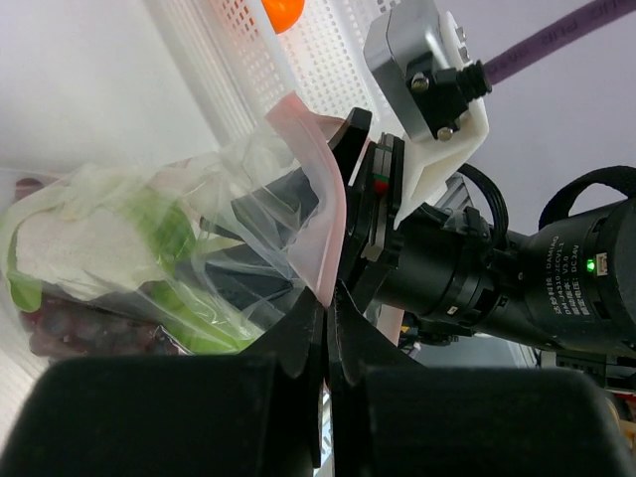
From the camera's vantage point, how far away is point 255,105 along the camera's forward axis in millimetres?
437

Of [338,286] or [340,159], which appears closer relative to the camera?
[338,286]

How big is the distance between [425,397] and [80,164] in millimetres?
369

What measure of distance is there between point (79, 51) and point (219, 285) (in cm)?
26.8

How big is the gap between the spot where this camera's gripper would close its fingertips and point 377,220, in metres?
0.035

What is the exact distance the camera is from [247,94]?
17.05 inches

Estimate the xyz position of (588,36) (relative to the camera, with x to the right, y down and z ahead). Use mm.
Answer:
(342, -261, 494)

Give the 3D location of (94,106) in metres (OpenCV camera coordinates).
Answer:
(-0.198, -0.115, 0.334)

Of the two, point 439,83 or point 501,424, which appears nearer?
point 501,424

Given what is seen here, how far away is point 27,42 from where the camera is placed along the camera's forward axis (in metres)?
0.304

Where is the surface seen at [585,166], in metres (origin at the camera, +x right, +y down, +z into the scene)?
(0.398, -0.110, 0.582)

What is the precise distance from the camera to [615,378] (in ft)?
0.629

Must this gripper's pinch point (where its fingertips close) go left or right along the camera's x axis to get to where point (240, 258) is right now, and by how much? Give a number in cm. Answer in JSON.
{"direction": "left", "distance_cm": 4.2}

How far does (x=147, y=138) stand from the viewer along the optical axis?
0.362 meters

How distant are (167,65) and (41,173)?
0.510ft

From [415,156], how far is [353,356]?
9.0cm

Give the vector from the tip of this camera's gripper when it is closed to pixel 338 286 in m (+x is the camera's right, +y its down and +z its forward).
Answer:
(0.004, -0.002, -0.011)

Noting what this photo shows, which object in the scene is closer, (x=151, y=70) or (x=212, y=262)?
(x=212, y=262)

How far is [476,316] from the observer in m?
0.188

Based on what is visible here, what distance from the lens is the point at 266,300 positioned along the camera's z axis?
198 mm

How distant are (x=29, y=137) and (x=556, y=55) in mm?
620

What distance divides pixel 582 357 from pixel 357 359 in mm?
180

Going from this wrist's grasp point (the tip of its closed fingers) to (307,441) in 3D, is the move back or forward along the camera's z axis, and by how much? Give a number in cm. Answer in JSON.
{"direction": "back", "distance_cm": 8.5}

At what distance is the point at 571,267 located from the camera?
14.0 cm

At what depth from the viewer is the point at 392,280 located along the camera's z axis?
182 mm

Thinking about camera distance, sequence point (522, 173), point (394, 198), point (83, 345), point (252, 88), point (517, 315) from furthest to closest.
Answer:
point (522, 173) > point (252, 88) > point (83, 345) > point (517, 315) > point (394, 198)

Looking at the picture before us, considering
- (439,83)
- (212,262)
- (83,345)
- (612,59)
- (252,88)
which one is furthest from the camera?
(612,59)
